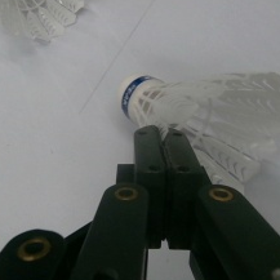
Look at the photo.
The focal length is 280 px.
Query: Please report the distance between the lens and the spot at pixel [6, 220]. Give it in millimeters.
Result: 159 mm
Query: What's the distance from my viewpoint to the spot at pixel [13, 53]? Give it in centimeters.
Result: 20.4 cm
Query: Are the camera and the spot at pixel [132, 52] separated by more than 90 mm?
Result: Yes
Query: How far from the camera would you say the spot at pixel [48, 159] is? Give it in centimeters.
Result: 16.7 cm
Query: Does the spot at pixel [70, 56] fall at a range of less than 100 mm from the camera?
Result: No
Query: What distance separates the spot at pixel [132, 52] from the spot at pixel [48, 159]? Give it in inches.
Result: 3.4 in
